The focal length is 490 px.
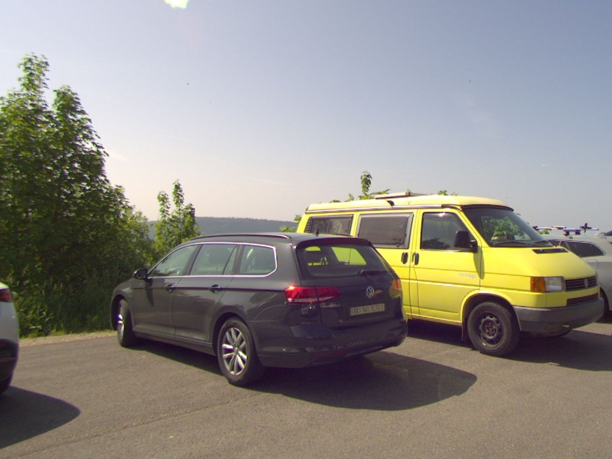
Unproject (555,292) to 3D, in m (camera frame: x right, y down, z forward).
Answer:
(2.83, 0.69, 5.40)

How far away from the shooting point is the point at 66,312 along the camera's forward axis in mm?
9158

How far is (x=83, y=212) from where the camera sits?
11327mm

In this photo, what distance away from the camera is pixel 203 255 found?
19.3 feet

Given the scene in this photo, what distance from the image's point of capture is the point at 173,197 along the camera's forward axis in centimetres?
1540

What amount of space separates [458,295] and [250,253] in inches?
109

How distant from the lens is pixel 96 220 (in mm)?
11082

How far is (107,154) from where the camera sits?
37.3 feet

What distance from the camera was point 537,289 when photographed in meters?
5.46

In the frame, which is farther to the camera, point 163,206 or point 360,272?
point 163,206

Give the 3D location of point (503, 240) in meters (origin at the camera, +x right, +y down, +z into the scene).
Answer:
(2.44, 0.13, 5.92)

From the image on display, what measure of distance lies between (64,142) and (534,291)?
370 inches

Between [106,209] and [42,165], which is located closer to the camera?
[42,165]

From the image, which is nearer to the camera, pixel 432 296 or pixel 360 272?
pixel 360 272

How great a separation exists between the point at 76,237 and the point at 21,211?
4.29ft

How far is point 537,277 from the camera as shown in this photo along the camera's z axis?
5432 mm

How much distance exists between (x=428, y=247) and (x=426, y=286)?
1.70 ft

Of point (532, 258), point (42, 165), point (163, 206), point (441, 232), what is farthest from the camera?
point (163, 206)

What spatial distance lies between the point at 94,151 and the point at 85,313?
354 centimetres

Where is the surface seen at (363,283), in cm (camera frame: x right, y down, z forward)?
(55, 48, 458)

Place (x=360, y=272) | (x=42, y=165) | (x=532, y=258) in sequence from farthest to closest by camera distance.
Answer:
(x=42, y=165)
(x=532, y=258)
(x=360, y=272)

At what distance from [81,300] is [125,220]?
13.8 feet

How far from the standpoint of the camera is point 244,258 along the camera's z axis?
5165 mm
